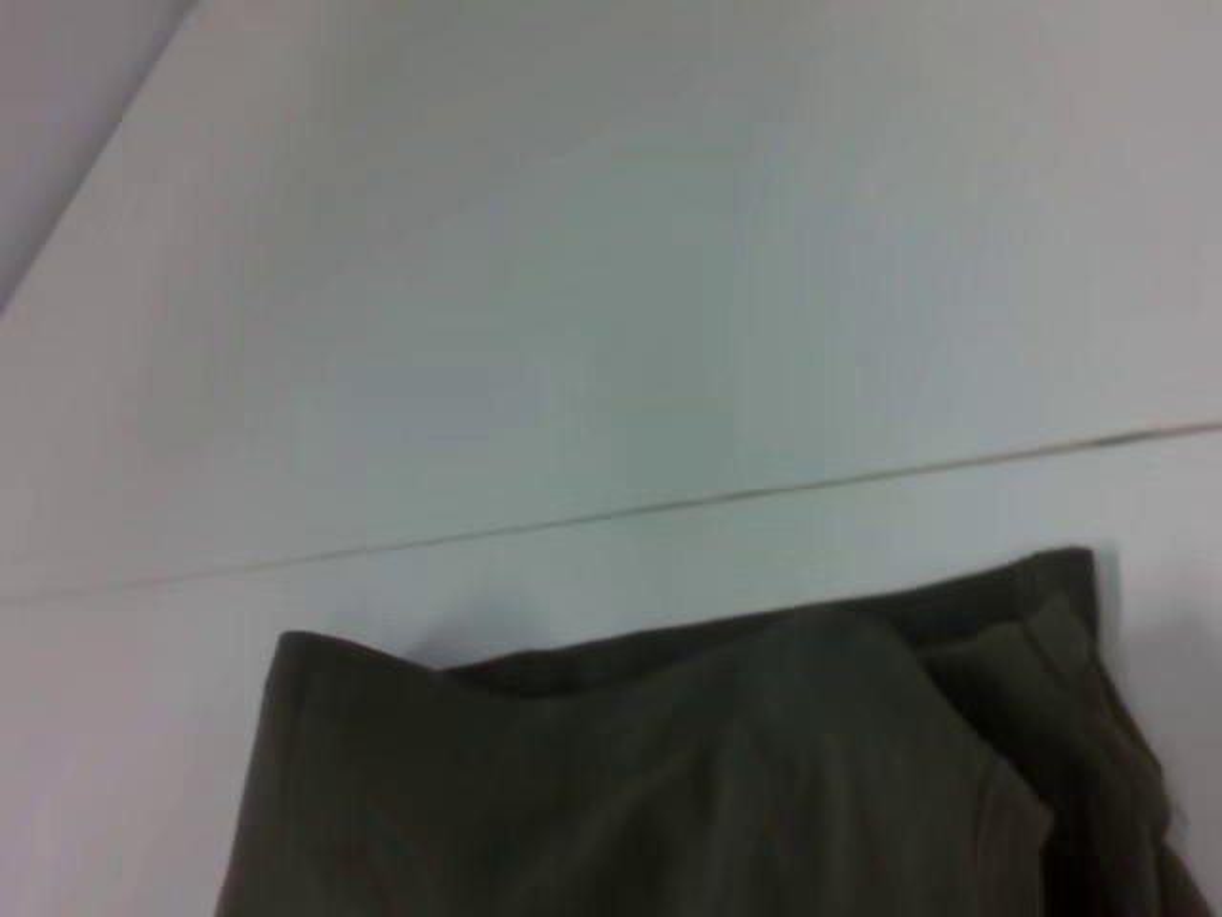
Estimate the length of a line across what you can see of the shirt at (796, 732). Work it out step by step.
True span: about 22.4 cm
Edge pixels: (256, 732), (1138, 732)
Span in the image = 1138 - 256 = 882 px
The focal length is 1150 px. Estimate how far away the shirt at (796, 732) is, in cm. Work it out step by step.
Depth = focal length * true span / span in the image = 1150 * 22.4 / 882 = 29.2 cm
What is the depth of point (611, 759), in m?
0.29
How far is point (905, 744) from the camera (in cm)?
23.6
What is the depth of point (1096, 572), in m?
0.29
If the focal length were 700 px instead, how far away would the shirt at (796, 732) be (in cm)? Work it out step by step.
Depth = focal length * true span / span in the image = 700 * 22.4 / 882 = 17.8 cm
